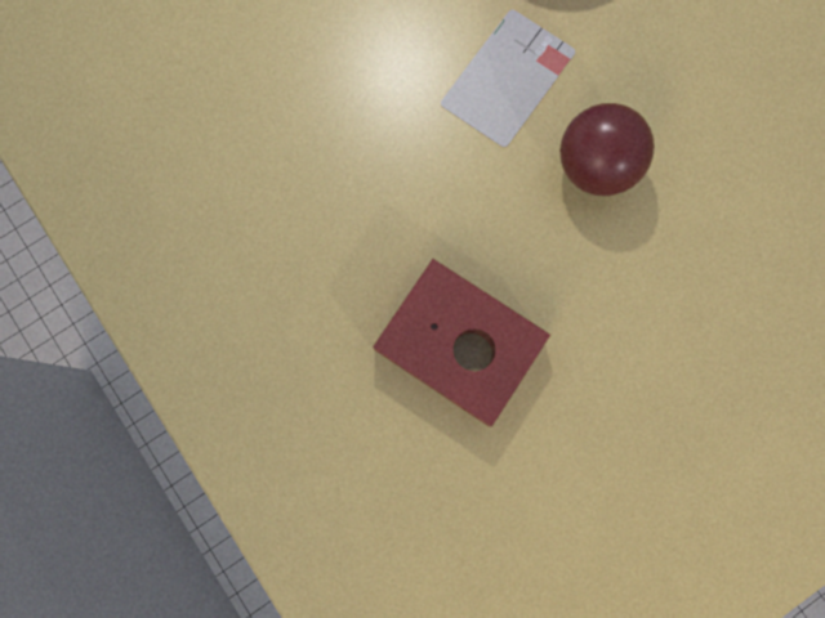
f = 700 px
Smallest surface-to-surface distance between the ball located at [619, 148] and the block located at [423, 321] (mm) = 88
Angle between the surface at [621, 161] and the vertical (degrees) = 54
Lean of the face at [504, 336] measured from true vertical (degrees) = 90
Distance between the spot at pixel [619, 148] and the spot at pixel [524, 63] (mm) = 109
